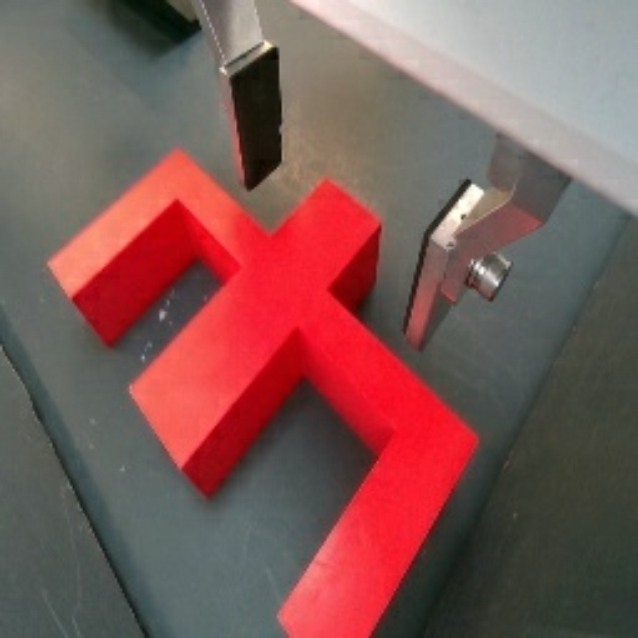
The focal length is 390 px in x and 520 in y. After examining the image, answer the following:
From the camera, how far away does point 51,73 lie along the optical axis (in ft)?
0.886

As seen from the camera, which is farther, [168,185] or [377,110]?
[377,110]

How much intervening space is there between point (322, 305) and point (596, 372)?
96 millimetres

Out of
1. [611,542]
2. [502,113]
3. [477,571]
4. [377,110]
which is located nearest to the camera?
[502,113]

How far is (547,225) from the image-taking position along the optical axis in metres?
0.186

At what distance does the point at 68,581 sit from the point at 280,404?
0.082 meters

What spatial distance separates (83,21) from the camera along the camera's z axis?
0.972 ft

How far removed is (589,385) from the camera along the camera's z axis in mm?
131

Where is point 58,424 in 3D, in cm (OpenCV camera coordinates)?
(-10.6, 3.3, 16.1)

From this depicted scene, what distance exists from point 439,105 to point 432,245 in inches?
5.69

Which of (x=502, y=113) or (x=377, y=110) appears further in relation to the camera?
(x=377, y=110)

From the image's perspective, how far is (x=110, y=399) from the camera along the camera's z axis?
16.4cm

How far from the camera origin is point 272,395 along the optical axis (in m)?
0.147

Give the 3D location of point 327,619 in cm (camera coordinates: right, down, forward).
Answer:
(0.4, 5.8, 9.9)

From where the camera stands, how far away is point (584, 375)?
135mm

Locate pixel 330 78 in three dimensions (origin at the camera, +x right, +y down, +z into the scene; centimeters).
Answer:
(1.2, -11.4, 24.5)

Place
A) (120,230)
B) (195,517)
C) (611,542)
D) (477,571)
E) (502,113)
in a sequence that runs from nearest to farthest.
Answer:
(502,113), (611,542), (477,571), (195,517), (120,230)

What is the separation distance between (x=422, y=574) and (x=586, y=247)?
137 mm

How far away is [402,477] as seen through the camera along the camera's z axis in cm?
11.4

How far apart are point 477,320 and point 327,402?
70 millimetres

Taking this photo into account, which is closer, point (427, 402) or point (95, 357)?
point (427, 402)

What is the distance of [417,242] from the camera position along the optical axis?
7.35 inches

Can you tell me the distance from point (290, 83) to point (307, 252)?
0.440 feet
